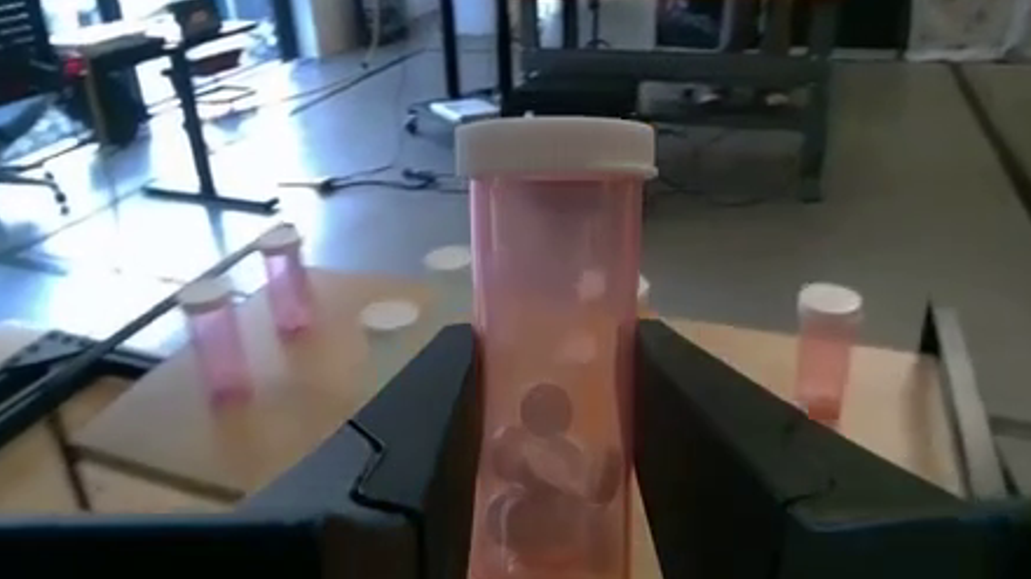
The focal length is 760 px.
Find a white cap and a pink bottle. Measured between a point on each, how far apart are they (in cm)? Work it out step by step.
White cap: at (514, 144), depth ≈ 9.3 cm
Pink bottle: at (556, 172), depth ≈ 9.3 cm
Offset in the image plane ≈ 0.6 cm
Depth offset = 9.3 - 9.3 = 0.0 cm
Distance = sqrt(offset in the image plane^2 + depth offset^2) = sqrt(0.6^2 + 0.0^2) = 0.6 cm
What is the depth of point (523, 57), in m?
3.098
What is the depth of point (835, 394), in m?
0.348
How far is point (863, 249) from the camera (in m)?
2.595
